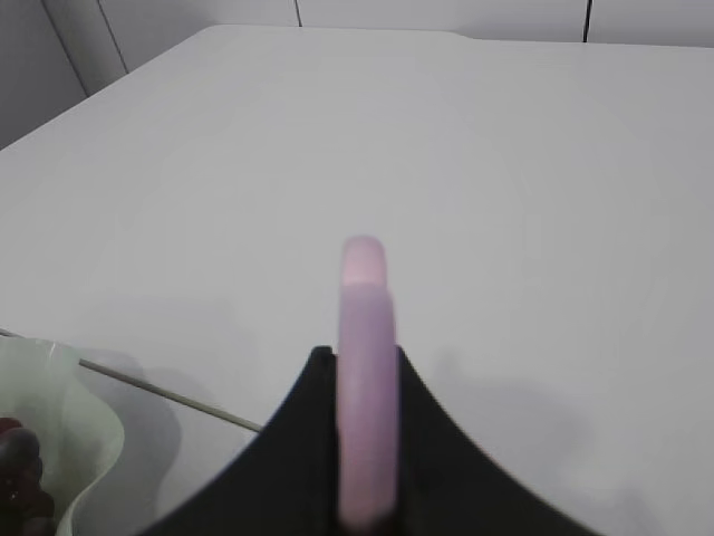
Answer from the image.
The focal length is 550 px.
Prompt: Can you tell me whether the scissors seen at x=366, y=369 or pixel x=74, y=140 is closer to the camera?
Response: scissors seen at x=366, y=369

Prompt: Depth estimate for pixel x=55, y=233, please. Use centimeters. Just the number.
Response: 48.6

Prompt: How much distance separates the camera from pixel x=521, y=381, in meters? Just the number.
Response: 0.308

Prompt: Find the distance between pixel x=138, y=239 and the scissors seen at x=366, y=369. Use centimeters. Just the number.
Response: 42.2

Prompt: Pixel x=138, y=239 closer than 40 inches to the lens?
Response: yes

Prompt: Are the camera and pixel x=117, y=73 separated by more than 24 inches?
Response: yes

